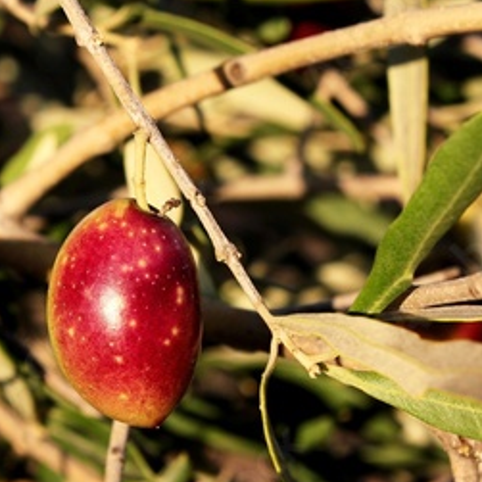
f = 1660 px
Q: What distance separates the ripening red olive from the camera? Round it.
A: Approx. 17 centimeters.
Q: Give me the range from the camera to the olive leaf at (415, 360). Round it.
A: Approx. 16 centimeters.
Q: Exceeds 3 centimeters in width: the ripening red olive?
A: No.
